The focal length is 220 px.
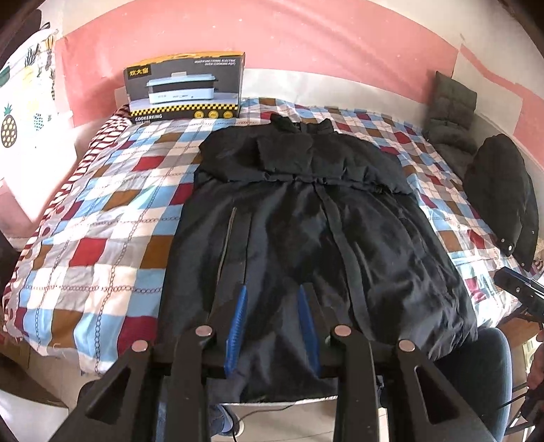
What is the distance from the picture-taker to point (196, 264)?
0.259 meters

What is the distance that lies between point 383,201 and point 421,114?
91.4 cm

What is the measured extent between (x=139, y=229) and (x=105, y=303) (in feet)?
0.473

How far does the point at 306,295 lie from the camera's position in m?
0.100

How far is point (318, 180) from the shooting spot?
0.422m

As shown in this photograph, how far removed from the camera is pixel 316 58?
709 mm

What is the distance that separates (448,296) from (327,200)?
0.928 feet

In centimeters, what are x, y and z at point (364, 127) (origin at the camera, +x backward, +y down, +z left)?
(-81.2, -40.7, -39.2)

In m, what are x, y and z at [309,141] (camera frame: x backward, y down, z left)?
(-0.452, -0.176, -0.082)

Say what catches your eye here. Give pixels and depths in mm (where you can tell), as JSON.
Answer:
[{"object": "checked cover", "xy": [109, 216], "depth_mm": 332}, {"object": "cooker box", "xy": [185, 88], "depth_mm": 585}, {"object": "large black padded coat", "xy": [310, 216], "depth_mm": 343}, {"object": "grey cushion", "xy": [450, 111]}]

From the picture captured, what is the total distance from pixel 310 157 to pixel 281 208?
0.142 m

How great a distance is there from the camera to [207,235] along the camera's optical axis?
294 millimetres

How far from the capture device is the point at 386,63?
69.8 centimetres

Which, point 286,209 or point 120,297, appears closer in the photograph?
point 120,297

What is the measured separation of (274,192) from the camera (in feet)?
1.269

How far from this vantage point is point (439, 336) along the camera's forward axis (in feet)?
0.675

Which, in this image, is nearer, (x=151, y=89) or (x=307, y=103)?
(x=151, y=89)

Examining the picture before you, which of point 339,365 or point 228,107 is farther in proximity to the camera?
point 228,107
